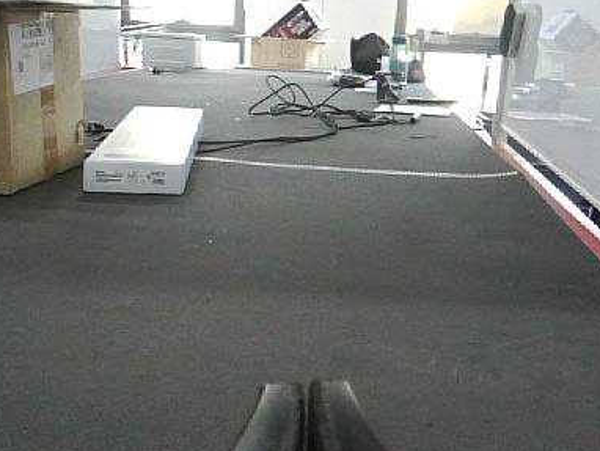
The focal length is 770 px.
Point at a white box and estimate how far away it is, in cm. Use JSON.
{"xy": [145, 159], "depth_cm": 110.9}
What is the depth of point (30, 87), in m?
1.077
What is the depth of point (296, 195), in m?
1.148
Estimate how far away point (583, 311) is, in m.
0.745
